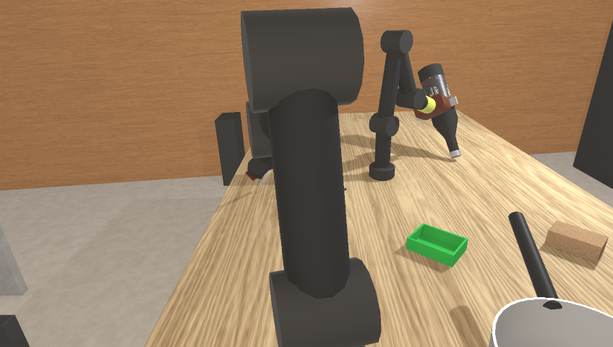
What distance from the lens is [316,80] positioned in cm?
32.3

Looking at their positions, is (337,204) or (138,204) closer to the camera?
(337,204)

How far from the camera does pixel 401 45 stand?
0.874 m

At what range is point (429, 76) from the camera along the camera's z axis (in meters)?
1.132

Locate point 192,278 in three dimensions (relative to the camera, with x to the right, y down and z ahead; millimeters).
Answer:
(-204, 189, 642)

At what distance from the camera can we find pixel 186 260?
79.67 inches

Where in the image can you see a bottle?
(447,118)

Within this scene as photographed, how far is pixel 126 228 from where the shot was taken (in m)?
2.369

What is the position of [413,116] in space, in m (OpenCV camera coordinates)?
(0.487, -0.257, 1.623)

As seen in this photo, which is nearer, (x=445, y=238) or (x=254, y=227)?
(x=445, y=238)

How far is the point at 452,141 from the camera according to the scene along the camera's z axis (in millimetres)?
1101

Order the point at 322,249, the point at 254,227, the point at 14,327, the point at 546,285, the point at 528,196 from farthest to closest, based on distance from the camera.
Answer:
1. the point at 14,327
2. the point at 528,196
3. the point at 254,227
4. the point at 546,285
5. the point at 322,249

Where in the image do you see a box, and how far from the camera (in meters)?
(576, 241), 0.653 meters

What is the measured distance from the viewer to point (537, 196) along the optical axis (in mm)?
877

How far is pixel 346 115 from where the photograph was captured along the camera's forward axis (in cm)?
169.3

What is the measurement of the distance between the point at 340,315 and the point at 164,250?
1.998 meters

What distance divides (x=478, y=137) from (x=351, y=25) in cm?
115.5

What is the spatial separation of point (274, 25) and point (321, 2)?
8.660 feet

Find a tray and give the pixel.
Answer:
(438, 241)

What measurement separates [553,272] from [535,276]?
200mm
